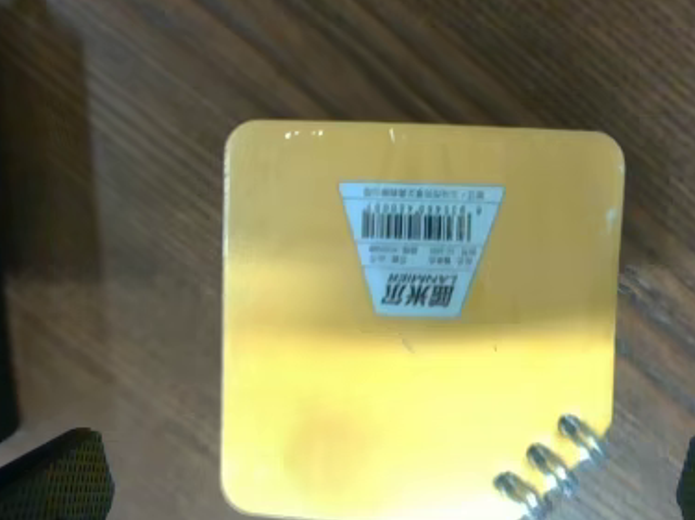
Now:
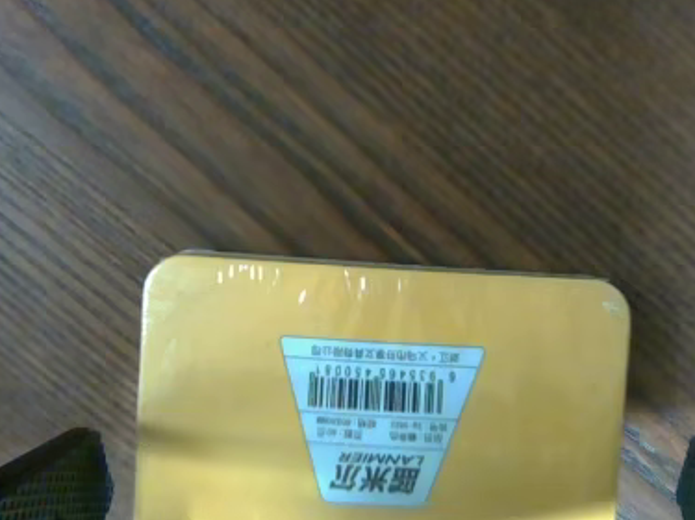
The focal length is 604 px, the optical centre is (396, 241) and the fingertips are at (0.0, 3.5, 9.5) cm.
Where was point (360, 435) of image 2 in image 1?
[405, 259]
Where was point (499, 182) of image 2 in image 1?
[513, 60]
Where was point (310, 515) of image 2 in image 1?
[365, 324]
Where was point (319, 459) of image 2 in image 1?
[372, 280]
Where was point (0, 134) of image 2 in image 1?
[99, 33]
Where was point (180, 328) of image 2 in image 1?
[256, 178]
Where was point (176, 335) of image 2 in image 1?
[253, 184]
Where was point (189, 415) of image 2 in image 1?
[267, 245]
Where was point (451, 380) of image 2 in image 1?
[478, 213]
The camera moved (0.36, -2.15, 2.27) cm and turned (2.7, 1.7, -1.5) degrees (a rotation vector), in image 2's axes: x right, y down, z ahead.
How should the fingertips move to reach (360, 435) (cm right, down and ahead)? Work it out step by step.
Same point in image 1: (405, 259)
Lens distortion: small
With the camera's turn undone = (405, 259) rotated by (-2.7, -1.7, 1.5) degrees = (386, 288)
Shift in y = 288 - 435 = -147 px
Pixels from centre = 288 - 241 = 47 px
Depth = (focal length · move down - pixels from centre · move ahead) / shift = (604 · (-2.15) - 47 · 2.27) / (-147) = (-1298.6 - 106.69) / (-147) = -1405.29 / (-147) = 9.6 cm
Right of the camera = (x - centre x) · depth / focal length = (360 - 396) · 9.6 / 604 = -0.6 cm
Down from the camera = (y - centre y) · depth / focal length = (435 - 241) · 9.6 / 604 = 3.1 cm
From the fingertips = (right, down, depth) - fingertips = (-0.6, 3.1, 9.6) - (0.0, 3.5, 9.5) = (-0.6, -0.4, 0.1) cm
Between the fingers? yes
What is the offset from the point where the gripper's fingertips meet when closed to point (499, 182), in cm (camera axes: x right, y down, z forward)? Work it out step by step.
Same point in image 1: (513, 60)
Lens distortion: small
With the camera's turn undone = (513, 60) rotated by (-2.7, -1.7, 1.5) degrees = (497, 94)
Shift in y = 94 - 182 = -88 px
Pixels from centre = 94 - 241 = -147 px
Depth = (focal length · move down - pixels from centre · move ahead) / shift = (604 · (-2.15) - (-147) · 2.27) / (-88) = (-1298.6 - (-333.69)) / (-88) = -964.91 / (-88) = 11.0 cm
Right of the camera = (x - centre x) · depth / focal length = (499 - 396) · 11.0 / 604 = 1.9 cm
Down from the camera = (y - centre y) · depth / focal length = (182 - 241) · 11.0 / 604 = -1.1 cm
From the fingertips = (right, down, depth) - fingertips = (1.9, -1.1, 11.0) - (0.0, 3.5, 9.5) = (1.9, -4.6, 1.5) cm
Between the fingers? no
